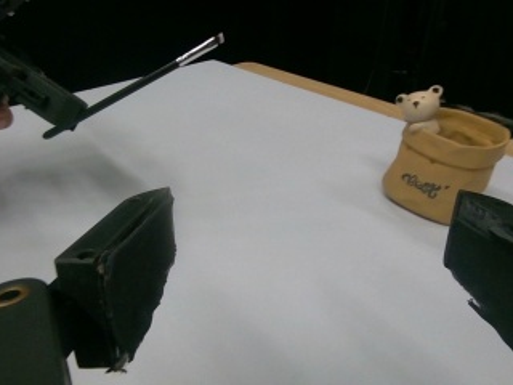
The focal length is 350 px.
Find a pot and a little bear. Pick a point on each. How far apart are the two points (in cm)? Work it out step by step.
Pot: pixel (444, 164), depth ≈ 26.8 cm
Little bear: pixel (420, 106), depth ≈ 26.5 cm
Gap across the image ≈ 4.8 cm
Depth gap = 26.8 - 26.5 = 0.3 cm
Straight-line distance = sqrt(gap across the image^2 + depth gap^2) = sqrt(4.8^2 + 0.3^2) = 4.8 cm
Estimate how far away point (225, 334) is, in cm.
21.4
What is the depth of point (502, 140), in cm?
27.7
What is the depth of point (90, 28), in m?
0.986
